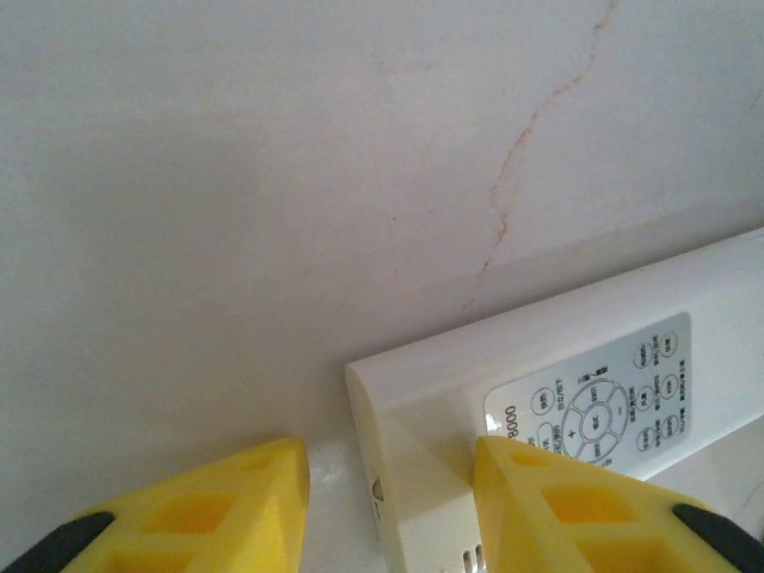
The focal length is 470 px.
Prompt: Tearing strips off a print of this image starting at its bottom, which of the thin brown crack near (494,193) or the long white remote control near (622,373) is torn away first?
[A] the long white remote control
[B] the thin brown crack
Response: A

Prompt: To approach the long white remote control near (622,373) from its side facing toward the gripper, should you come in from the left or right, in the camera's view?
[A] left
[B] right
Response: A

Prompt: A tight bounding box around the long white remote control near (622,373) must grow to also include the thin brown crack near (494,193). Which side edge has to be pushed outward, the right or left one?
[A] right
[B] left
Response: B

